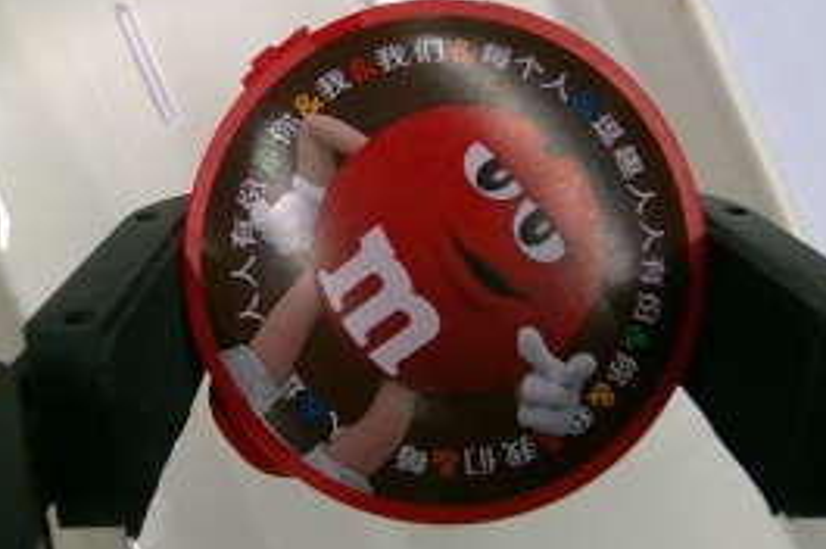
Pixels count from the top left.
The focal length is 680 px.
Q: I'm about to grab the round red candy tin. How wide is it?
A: About 62 millimetres, judging by the image.
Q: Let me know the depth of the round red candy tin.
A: Its depth is about 80 millimetres.
